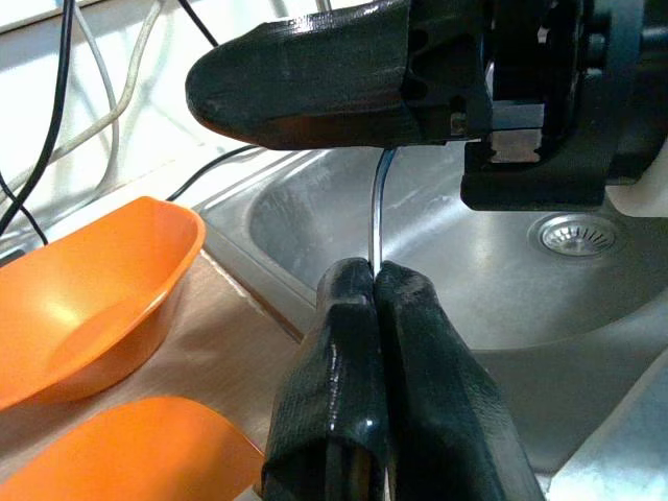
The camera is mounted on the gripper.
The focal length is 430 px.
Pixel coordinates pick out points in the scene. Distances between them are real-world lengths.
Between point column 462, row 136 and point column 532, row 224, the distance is twenty-one inches.
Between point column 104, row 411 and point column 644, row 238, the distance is twenty-two inches.
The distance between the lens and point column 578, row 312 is seventeen inches.
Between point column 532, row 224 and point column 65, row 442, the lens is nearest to point column 65, row 442.
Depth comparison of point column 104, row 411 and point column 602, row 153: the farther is point column 104, row 411.
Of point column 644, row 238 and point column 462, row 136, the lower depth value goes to point column 462, row 136.
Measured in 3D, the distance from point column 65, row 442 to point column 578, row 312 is eighteen inches.
